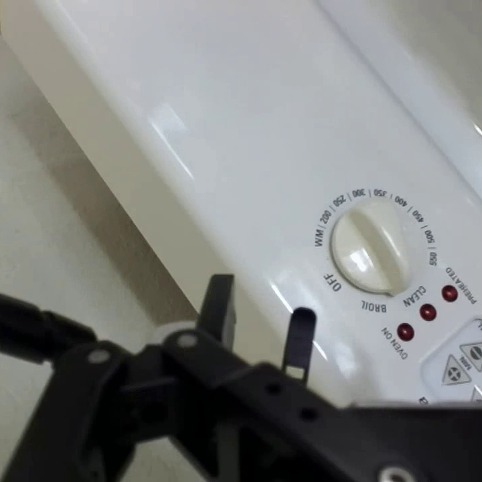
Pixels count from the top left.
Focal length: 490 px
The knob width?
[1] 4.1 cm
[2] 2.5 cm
1
